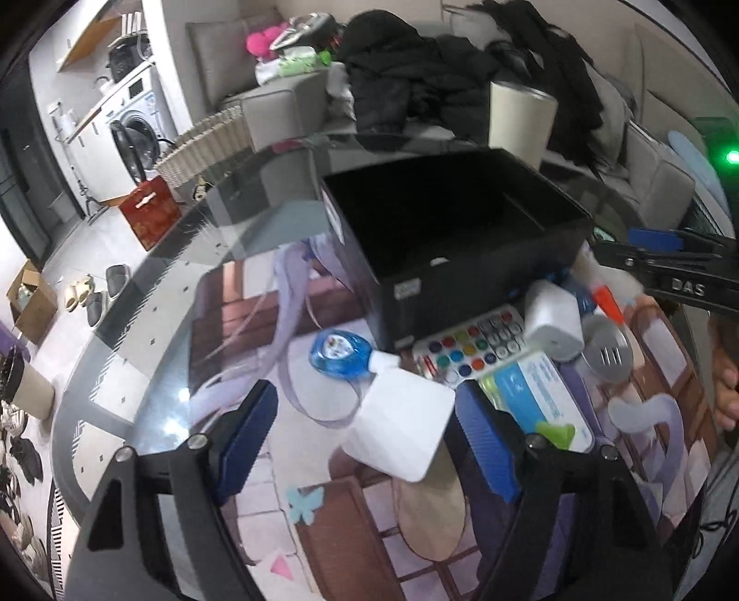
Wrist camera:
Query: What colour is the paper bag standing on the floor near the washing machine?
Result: Red
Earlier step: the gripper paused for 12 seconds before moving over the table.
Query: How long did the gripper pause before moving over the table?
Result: The gripper paused for 12 seconds.
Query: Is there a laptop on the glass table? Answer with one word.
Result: No
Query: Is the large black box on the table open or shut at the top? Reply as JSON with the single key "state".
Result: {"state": "open"}
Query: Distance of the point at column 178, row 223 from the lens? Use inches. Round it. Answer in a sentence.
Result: The depth of the point at column 178, row 223 is 13 inches.
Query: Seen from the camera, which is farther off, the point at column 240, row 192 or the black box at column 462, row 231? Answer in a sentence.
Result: Between the point at column 240, row 192 and the black box at column 462, row 231, the one lying at greater depth is the point at column 240, row 192.
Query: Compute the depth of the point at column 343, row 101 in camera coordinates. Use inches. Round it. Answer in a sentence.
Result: The photo places the point at column 343, row 101 at a depth of 28 inches.
